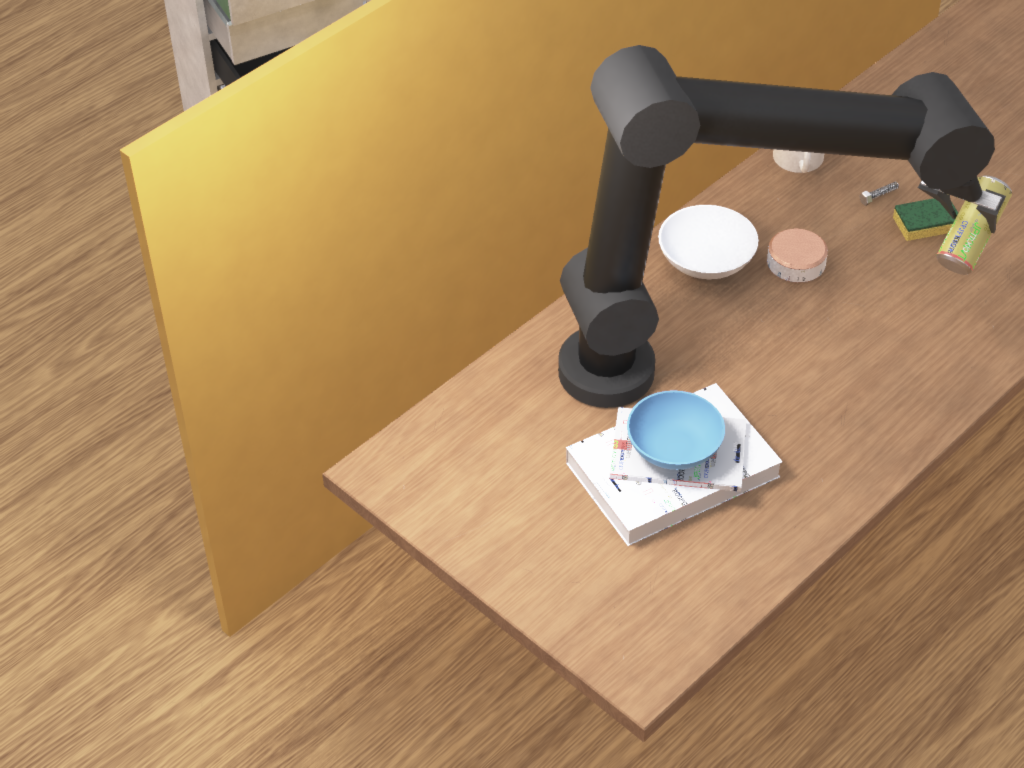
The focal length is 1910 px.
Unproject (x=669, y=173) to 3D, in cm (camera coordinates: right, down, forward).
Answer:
(28.3, -37.8, 342.9)

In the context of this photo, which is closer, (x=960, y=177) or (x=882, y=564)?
(x=960, y=177)

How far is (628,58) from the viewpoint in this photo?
2.291 meters

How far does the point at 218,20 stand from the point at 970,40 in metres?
1.403

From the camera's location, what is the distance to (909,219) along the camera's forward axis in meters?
2.810

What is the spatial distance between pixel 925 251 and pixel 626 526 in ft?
2.315

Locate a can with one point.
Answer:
[797, 255]

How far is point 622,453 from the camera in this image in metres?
2.488

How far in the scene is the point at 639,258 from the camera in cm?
244.3

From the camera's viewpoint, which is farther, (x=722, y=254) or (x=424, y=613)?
(x=424, y=613)

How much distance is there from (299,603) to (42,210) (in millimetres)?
1151

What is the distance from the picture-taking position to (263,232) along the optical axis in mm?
2666

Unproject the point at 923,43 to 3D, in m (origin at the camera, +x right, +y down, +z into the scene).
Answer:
(0.676, -0.559, 3.133)

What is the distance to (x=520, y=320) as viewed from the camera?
3314 mm

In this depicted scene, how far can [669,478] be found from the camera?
8.067 ft

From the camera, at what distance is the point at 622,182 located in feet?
7.699

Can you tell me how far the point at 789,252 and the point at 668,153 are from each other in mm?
507

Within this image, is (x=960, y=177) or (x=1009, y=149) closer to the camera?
(x=960, y=177)
